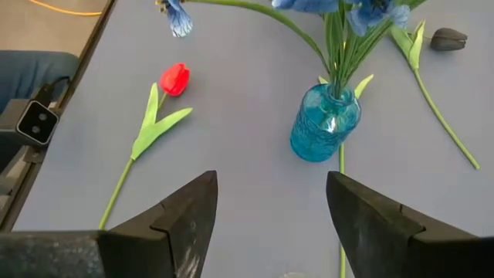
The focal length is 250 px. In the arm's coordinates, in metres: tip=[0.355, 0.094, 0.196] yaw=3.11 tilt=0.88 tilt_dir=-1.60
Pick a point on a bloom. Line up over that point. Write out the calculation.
Bloom: at (179, 18)
Spot straight below the gripper: (261, 242)
Gap right in the picture ≈ -0.042 m
Gap up in the picture ≈ 0.058 m
Picture right, in the arm's axes = (cos(yaw), sin(yaw)) = (cos(3.11), sin(3.11)) = (-1.000, 0.032)
Picture up, in the arm's axes = (-sin(yaw), cos(yaw)) = (-0.032, -1.000)
Move = gap right × picture right + gap up × picture up = -0.042 × (-1.000, 0.032) + 0.058 × (-0.032, -1.000) = (0.040, -0.059) m
Target = tip + move = (0.355, 0.094) + (0.040, -0.059) = (0.395, 0.035) m
Distance to move = √(0.040² + (-0.059)²) = 0.071 m
Already lined up (within 0.02 m)? 0.071 ≥ 0.02, so no
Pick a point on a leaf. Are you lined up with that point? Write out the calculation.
Leaf: at (151, 132)
Spot straight below the gripper: (261, 242)
Gap right in the picture ≈ -0.139 m
Gap up in the picture ≈ 0.128 m
Picture right, in the arm's axes = (cos(yaw), sin(yaw)) = (cos(3.11), sin(3.11)) = (-1.000, 0.032)
Picture up, in the arm's axes = (-sin(yaw), cos(yaw)) = (-0.032, -1.000)
Move = gap right × picture right + gap up × picture up = -0.139 × (-1.000, 0.032) + 0.128 × (-0.032, -1.000) = (0.135, -0.132) m
Target = tip + move = (0.355, 0.094) + (0.135, -0.132) = (0.490, -0.038) m
Distance to move = √(0.135² + (-0.132)²) = 0.189 m
Lined up (within 0.02 m)? 0.189 ≥ 0.02, so no
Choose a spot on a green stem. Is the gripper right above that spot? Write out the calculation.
Green stem: at (455, 138)
Spot straight below the gripper: (261, 242)
Gap right in the picture ≈ 0.269 m
Gap up in the picture ≈ 0.132 m
Picture right, in the arm's axes = (cos(yaw), sin(yaw)) = (cos(3.11), sin(3.11)) = (-1.000, 0.032)
Picture up, in the arm's axes = (-sin(yaw), cos(yaw)) = (-0.032, -1.000)
Move = gap right × picture right + gap up × picture up = 0.269 × (-1.000, 0.032) + 0.132 × (-0.032, -1.000) = (-0.273, -0.123) m
Target = tip + move = (0.355, 0.094) + (-0.273, -0.123) = (0.082, -0.029) m
Distance to move = √((-0.273)² + (-0.123)²) = 0.299 m
Lined up (within 0.02 m)? 0.299 ≥ 0.02, so no
